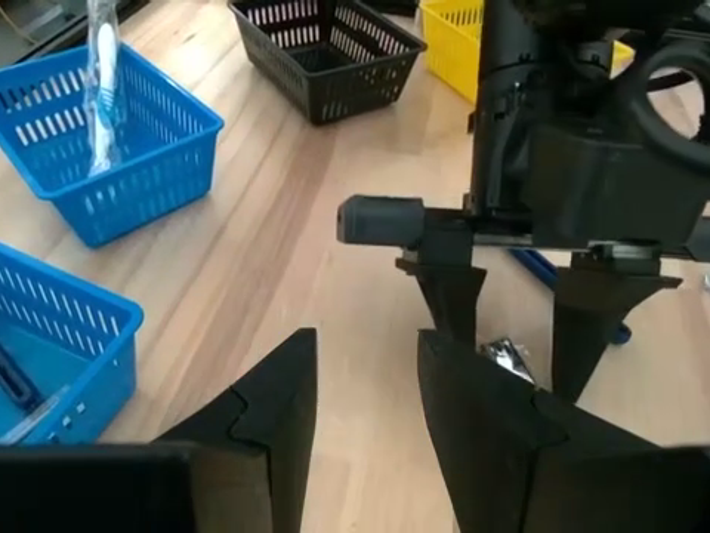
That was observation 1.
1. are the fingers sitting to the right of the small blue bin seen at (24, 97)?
Yep.
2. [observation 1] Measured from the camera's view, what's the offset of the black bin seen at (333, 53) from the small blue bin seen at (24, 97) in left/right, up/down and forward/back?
22.0 centimetres right, 9.2 centimetres up, 13.9 centimetres forward.
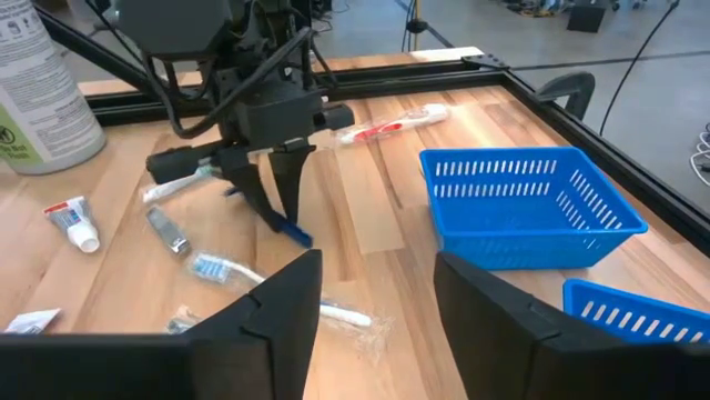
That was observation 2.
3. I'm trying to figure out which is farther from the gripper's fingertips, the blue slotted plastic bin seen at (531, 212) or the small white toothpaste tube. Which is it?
The small white toothpaste tube.
